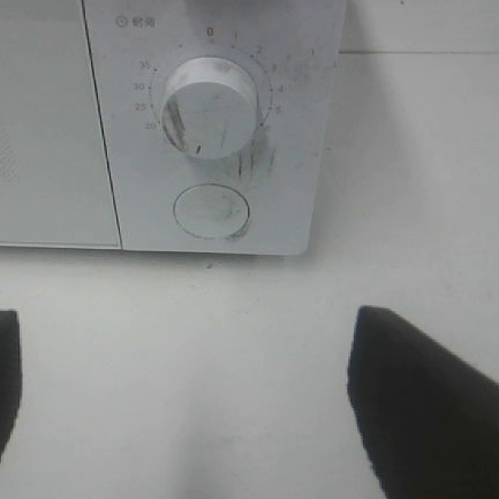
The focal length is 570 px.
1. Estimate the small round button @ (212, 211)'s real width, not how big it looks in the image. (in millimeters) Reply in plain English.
To fit around the small round button @ (212, 211), the fingers should spread 35 mm.
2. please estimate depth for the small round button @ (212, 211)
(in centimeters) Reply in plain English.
The small round button @ (212, 211) sits 27.1 cm from the camera.
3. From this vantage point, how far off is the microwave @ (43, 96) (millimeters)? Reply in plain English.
The range from the camera to the microwave @ (43, 96) is 237 mm.
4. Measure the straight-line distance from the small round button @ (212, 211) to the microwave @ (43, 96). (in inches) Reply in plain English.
Measured in 3D, the distance from the small round button @ (212, 211) to the microwave @ (43, 96) is 3.6 in.
